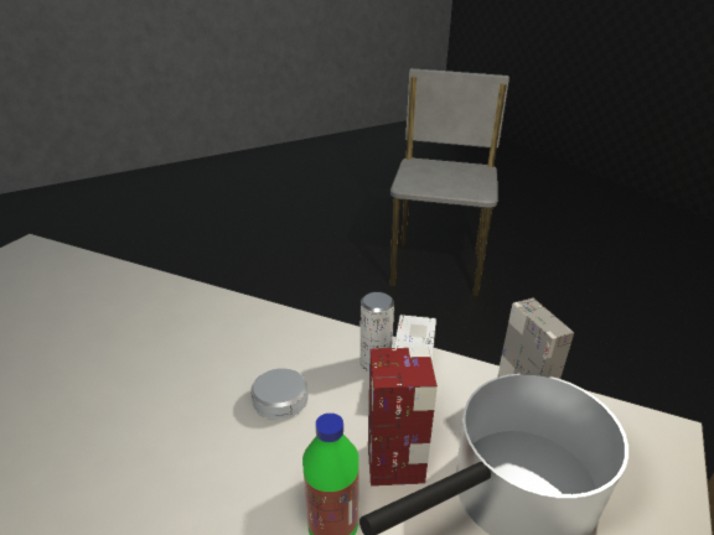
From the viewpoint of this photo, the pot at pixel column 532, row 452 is seven hundred fifty-one millimetres away.
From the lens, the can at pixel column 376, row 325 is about eight hundred forty-five millimetres away.
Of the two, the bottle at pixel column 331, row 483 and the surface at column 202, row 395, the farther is the surface at column 202, row 395.
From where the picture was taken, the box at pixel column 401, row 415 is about six hundred forty-one millimetres away.
